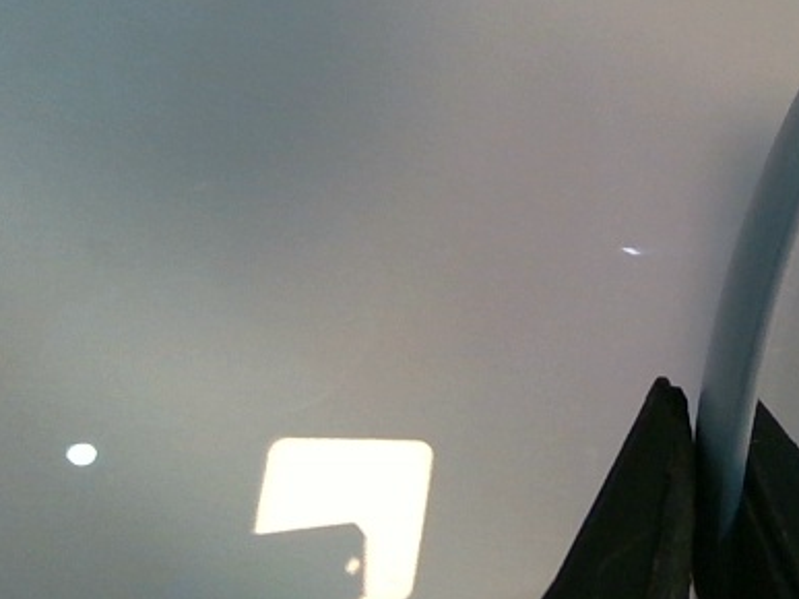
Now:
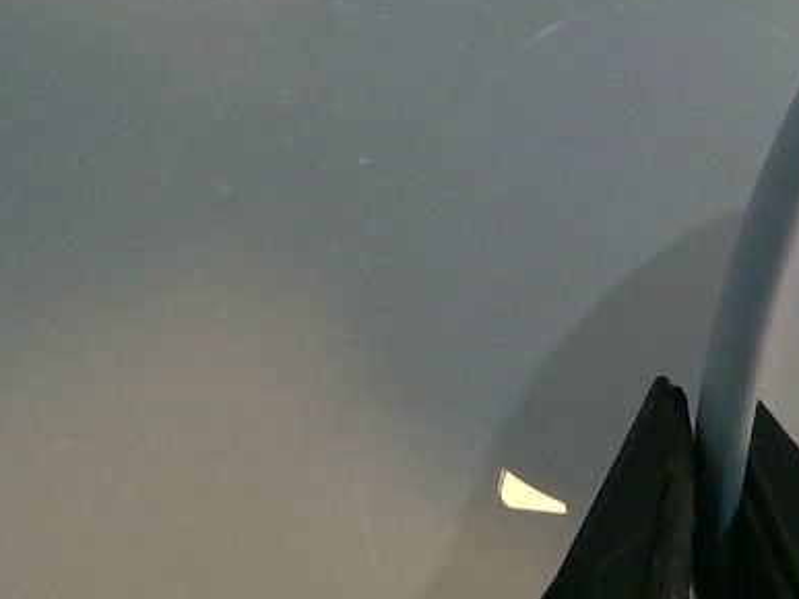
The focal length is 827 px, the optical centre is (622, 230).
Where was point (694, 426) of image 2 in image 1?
on the gripper
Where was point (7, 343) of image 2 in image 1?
out of view
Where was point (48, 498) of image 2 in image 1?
out of view
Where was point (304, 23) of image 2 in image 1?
out of view
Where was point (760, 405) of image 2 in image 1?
on the gripper
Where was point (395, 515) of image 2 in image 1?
out of view
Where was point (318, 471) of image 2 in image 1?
out of view
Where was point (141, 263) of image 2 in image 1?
out of view
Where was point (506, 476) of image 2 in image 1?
out of view
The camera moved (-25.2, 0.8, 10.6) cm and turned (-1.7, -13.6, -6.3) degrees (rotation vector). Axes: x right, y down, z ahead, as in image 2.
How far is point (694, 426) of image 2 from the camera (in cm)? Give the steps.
Match in image 1: it moves with the camera, so can't triangulate
Depth by eye ≈ 8.8 cm
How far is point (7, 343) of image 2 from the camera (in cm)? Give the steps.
Match in image 1: out of view, so can't triangulate
Depth by eye ≈ 14.7 cm
